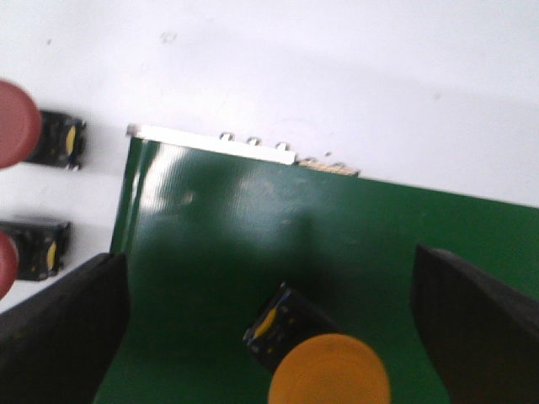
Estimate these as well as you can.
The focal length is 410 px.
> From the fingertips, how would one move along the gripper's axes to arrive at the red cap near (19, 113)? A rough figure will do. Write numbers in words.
left: eleven centimetres / up: four centimetres / forward: eight centimetres
